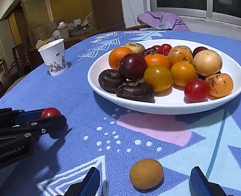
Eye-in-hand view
Prompt: Distance between the tan fruit near x=146, y=173 and the white plate near x=216, y=102 please
No need to be exact. Say it as you would aloud.
Response: Ten centimetres.

Prompt: Estimate how far from the lens the tan fruit near x=146, y=173 is. No need to be exact. Say it as you would aloud.
Response: Ten centimetres.

Prompt: What is the direct line distance between point x=86, y=143 and point x=153, y=129? No need to be exact. Say it as you would aloud.
Response: Eight centimetres.

Prompt: Based on this photo, what's the distance between point x=135, y=29 and point x=78, y=137? No need to be exact. Say it as you would aloud.
Response: One hundred fourteen centimetres.

Prompt: Between point x=156, y=170 and the white plate near x=216, y=102, which is nearer the lens?
Response: Point x=156, y=170.

Prompt: So how far away from us is point x=135, y=29 in this picture? No need to be exact. Say it as you would aloud.
Response: One hundred fourteen centimetres.

Prompt: Compare the depth of point x=205, y=181 and point x=86, y=143. Which is farther?
Response: Point x=86, y=143.

Prompt: Estimate depth: point x=65, y=156. No need to be exact. Say it as you would aloud.
Response: Sixteen centimetres.

